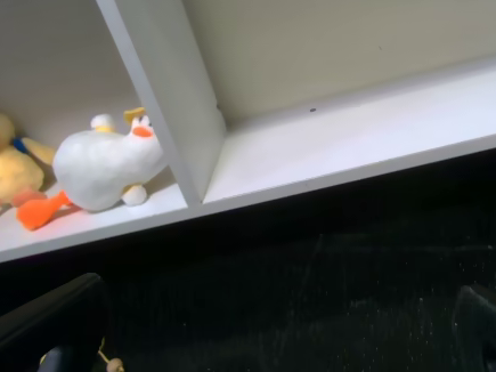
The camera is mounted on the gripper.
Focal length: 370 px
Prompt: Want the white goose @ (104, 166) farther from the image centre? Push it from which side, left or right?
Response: right

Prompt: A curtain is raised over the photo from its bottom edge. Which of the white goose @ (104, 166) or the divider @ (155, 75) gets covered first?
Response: the white goose

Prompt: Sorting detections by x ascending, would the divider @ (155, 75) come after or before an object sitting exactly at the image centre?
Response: before

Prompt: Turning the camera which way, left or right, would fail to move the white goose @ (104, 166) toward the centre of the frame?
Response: right

